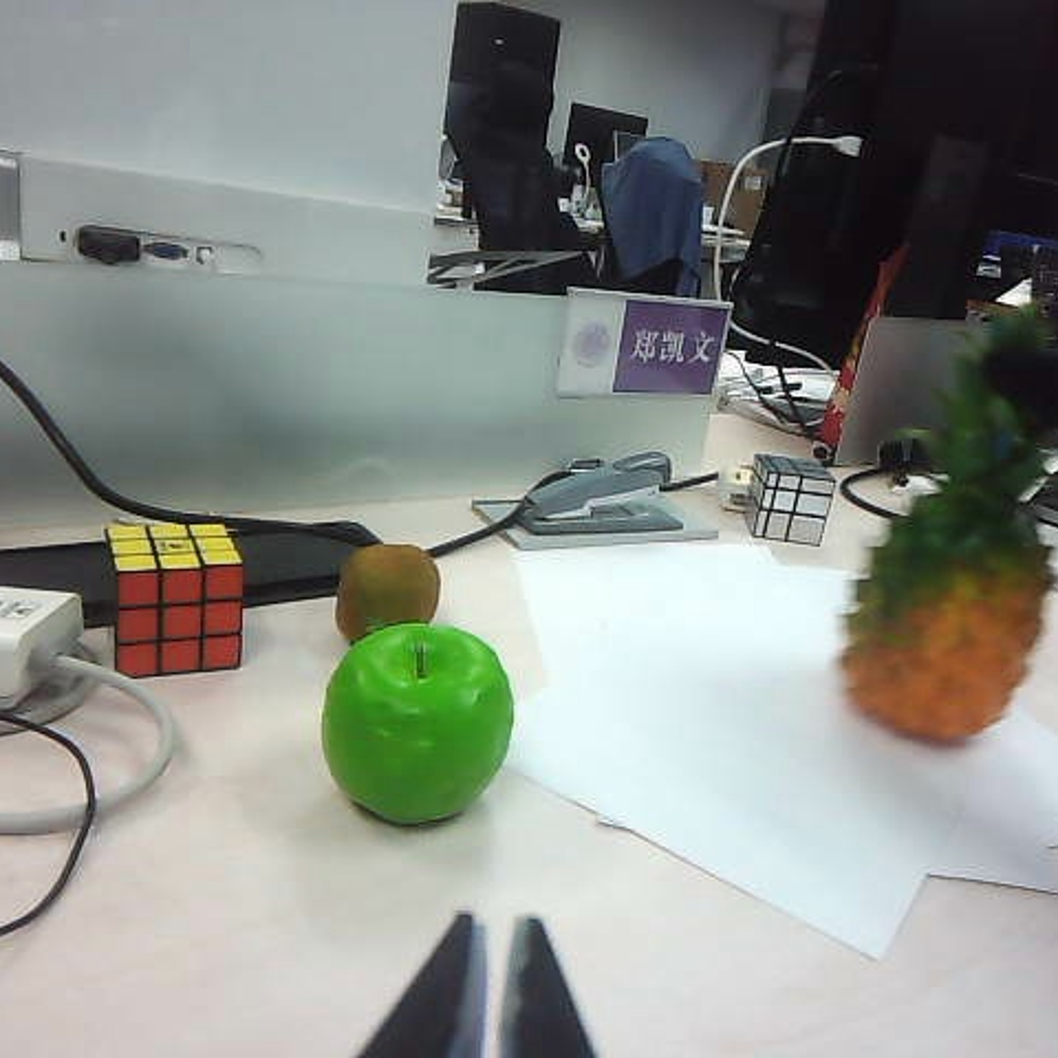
Q1. Scanning the image like a line of English text, which would you come to first, the puzzle cube seen at column 177, row 571 or the apple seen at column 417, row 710?
A1. the puzzle cube

Q2. Starting at the apple and applying the offset to the puzzle cube seen at column 177, row 571 twice, on which side of the puzzle cube seen at column 177, row 571 do you land, right or left?
A2. left

Q3. Which thirds line would the pineapple have to cross the centre of the frame to reach: left or right?
A3. left

Q4. Suppose the pineapple and a cup placed at the exact middle of the image trade positions. Which way does the cup travel, right or left?
A4. right

